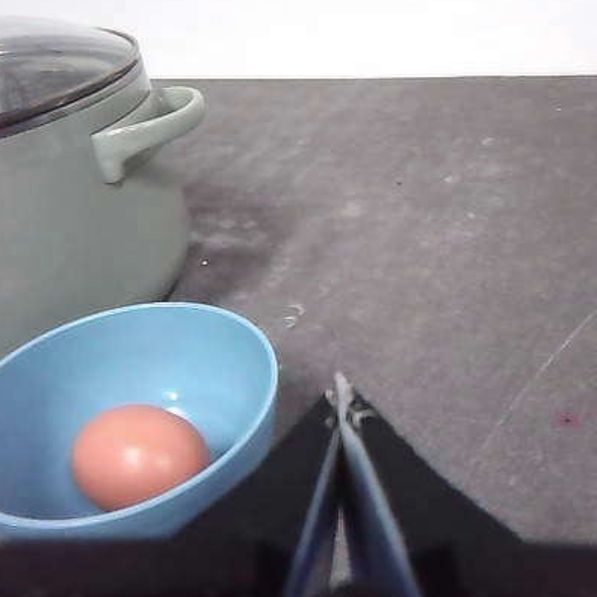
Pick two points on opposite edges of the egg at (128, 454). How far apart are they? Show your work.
True size ≈ 4.8 cm
Opposite edges: (75, 481), (191, 423)
Apparent size = sqrt((191 - 75)^2 + (481 - 423)^2) = 130 px
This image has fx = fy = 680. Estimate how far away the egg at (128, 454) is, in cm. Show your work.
Depth = focal length * true size / apparent size = 680 * 4.8 / 130 = 25.1 cm
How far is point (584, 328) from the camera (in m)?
0.353
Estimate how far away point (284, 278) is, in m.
0.423
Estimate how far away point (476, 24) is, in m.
0.723
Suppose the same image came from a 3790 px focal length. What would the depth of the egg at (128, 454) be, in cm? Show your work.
Depth = focal length * true size / apparent size = 3790 * 4.8 / 130 = 139.9 cm
